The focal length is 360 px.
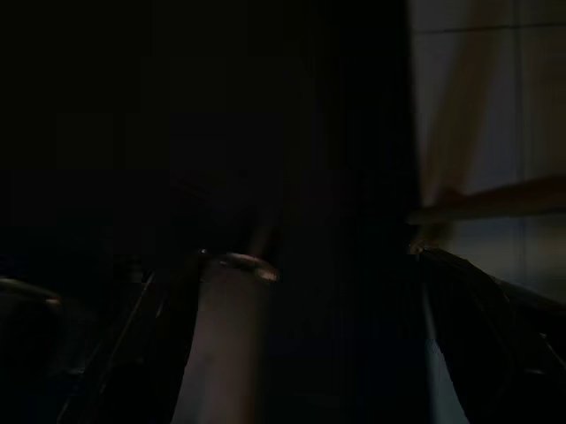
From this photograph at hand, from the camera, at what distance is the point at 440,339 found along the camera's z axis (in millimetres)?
85

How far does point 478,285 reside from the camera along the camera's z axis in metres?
0.085

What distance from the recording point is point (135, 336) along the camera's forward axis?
0.224 feet

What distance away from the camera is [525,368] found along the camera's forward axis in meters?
0.063

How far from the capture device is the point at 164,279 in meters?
0.081

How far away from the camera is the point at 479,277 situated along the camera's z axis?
0.087m
